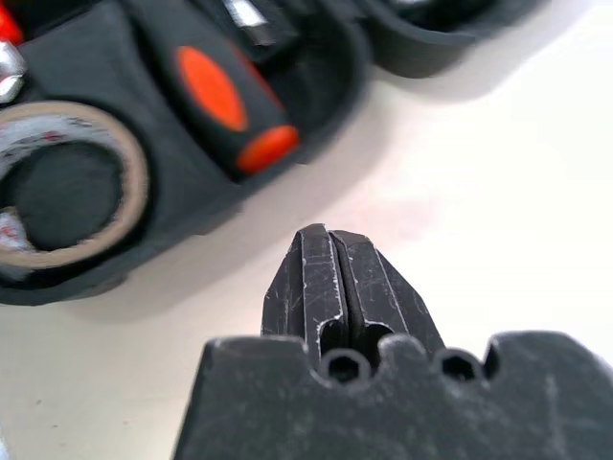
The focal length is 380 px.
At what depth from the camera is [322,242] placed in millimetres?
82

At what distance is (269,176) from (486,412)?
0.321 ft

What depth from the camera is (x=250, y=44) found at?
0.141 metres

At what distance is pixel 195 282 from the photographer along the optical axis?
0.457 ft

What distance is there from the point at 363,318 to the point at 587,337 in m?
0.124

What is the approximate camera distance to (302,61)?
5.89 inches

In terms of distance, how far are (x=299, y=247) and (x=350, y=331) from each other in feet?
0.075

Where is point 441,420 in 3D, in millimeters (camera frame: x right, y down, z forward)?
(16, 22, 44)

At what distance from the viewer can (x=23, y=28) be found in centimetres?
13.8

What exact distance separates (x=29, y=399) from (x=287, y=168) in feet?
0.389

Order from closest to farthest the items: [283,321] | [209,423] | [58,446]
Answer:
[209,423]
[283,321]
[58,446]

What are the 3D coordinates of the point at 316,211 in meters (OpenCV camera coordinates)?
(0.005, -0.006, 0.147)

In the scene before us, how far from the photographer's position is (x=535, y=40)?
16.4 centimetres

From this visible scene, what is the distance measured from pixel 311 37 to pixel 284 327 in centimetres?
12.1

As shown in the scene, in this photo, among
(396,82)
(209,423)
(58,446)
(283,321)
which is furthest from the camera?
(396,82)

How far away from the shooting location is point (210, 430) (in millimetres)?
41

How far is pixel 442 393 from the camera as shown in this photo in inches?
1.84

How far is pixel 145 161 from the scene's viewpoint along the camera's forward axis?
5.07 inches

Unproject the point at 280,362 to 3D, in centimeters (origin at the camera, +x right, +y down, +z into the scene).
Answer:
(-0.3, 1.8, 4.9)

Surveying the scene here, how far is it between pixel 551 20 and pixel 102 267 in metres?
0.205

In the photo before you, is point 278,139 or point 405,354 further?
point 278,139

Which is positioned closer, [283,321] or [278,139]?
[283,321]

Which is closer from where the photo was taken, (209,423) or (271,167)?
(209,423)
